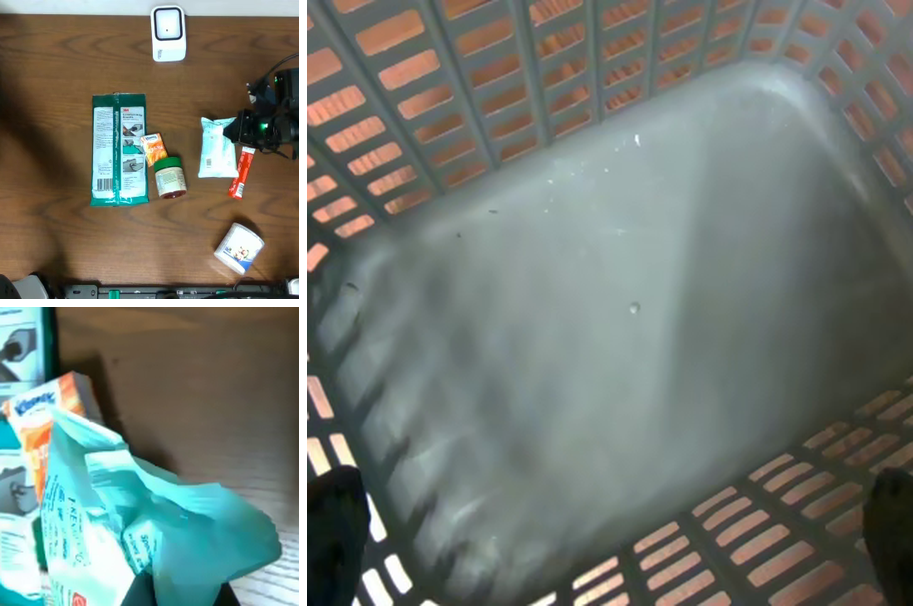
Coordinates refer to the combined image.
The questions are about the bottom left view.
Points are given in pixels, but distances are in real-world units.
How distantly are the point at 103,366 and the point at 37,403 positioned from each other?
47 mm

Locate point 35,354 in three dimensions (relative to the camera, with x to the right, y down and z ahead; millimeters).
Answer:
(-76, -68, 300)

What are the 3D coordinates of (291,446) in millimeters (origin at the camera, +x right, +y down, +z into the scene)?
(73, -5, 225)

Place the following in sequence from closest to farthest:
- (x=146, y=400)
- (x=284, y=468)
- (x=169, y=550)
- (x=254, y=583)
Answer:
(x=169, y=550) < (x=284, y=468) < (x=254, y=583) < (x=146, y=400)

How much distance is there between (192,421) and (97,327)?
3.49 inches

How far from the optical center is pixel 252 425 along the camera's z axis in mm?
235

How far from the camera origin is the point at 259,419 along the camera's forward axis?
0.232 meters

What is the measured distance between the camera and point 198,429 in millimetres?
253

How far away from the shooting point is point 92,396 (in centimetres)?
28.3

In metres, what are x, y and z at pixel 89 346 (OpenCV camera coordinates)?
(-0.038, -0.071, 0.288)

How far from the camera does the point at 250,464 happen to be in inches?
9.41

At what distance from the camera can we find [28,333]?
301 mm

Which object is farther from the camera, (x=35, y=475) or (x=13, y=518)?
(x=13, y=518)

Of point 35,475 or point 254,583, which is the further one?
point 35,475

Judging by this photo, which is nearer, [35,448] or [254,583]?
[254,583]

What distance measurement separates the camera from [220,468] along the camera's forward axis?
249 mm

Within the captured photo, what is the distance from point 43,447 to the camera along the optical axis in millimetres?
271

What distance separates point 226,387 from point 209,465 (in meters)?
0.045

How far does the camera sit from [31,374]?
0.998 feet

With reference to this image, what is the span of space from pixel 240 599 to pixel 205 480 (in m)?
0.072

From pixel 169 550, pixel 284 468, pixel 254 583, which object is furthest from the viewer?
pixel 254 583

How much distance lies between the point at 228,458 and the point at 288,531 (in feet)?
0.165

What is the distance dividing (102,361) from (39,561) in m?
0.146
